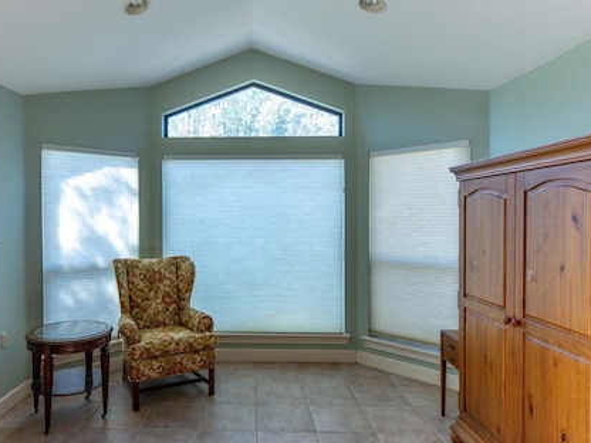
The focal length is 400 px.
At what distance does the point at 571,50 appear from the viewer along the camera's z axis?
2661mm

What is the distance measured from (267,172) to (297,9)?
56.3 inches

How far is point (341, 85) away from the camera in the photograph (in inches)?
150

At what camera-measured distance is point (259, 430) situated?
2.55 metres

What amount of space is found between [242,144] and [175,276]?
1.38 metres

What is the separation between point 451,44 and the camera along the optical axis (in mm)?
2826

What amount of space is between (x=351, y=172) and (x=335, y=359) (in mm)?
1783

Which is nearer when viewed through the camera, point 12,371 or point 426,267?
point 12,371

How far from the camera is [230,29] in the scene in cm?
311

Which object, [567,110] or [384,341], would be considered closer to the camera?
[567,110]

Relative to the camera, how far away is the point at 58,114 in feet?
10.1

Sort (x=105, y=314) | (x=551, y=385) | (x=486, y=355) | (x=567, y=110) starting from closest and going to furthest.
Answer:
(x=551, y=385), (x=486, y=355), (x=567, y=110), (x=105, y=314)

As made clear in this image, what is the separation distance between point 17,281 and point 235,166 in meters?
2.04

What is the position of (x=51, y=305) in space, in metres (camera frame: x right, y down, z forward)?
(-2.00, 0.69, 3.02)

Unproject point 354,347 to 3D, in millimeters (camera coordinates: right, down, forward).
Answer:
(539, 1198, 3846)

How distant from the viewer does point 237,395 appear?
9.99 feet

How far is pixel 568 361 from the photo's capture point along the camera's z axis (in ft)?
5.71

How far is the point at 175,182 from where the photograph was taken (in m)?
3.65

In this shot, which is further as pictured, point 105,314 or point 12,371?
point 105,314

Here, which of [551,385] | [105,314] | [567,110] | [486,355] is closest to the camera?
[551,385]

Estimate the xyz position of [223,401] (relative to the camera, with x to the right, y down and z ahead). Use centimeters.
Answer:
(-55, 136, 294)

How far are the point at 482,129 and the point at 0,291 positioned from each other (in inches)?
156

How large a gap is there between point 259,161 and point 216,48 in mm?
1049
